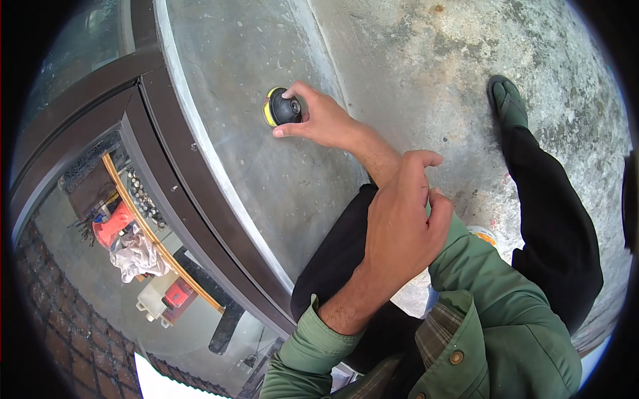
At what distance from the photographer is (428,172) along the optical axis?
587 mm

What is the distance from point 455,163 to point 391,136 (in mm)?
217

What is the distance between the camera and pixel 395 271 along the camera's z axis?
0.18m

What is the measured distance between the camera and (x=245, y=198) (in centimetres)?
28.7

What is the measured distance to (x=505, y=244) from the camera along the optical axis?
1.849 feet

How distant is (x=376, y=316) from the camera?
0.41 metres

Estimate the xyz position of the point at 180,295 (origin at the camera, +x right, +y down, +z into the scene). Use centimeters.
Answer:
(-42.9, 27.9, 45.5)

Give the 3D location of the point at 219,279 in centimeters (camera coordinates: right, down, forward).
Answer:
(-17.8, 13.1, 29.9)

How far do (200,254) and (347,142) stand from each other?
281 mm

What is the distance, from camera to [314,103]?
0.948ft

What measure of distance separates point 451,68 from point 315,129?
41.7cm

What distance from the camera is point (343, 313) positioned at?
213 mm

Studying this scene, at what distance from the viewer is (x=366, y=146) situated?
11.14 inches

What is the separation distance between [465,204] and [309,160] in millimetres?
540

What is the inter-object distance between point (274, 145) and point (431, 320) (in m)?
0.35

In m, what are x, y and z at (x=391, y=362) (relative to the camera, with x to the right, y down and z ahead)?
(0.122, 0.291, 0.274)

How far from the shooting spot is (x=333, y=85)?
1.678 ft
